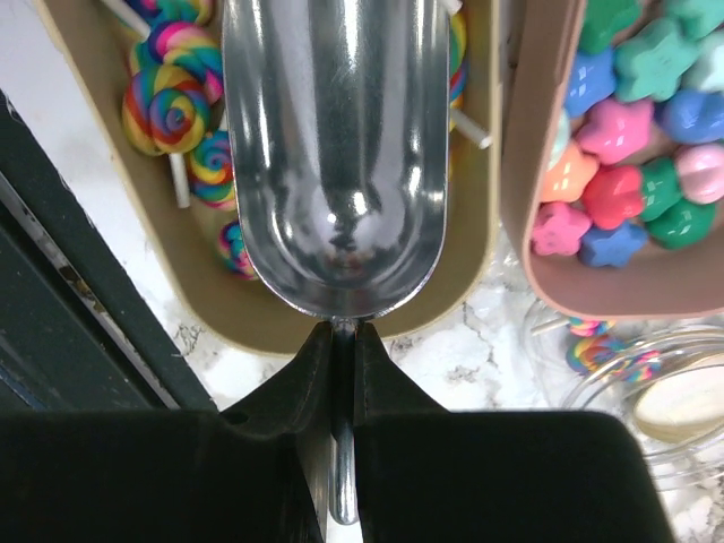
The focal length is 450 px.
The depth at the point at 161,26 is 5.2 inches.
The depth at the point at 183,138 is 5.6 inches.
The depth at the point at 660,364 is 8.8 inches.
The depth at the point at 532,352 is 9.1 inches.
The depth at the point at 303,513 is 2.5 inches.
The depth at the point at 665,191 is 6.1 inches.
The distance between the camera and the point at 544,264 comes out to 6.9 inches.
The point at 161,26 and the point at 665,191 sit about 6.9 inches from each other.
